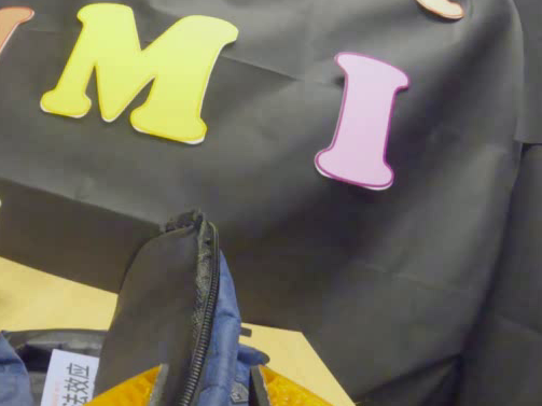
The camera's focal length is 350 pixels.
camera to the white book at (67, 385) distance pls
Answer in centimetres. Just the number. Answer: 26.6
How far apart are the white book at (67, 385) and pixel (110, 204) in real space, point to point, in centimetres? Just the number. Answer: 44.5
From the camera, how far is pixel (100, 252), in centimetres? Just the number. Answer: 64.7
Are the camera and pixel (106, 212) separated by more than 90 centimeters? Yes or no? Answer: No
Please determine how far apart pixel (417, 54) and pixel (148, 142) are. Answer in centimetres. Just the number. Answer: 67.1
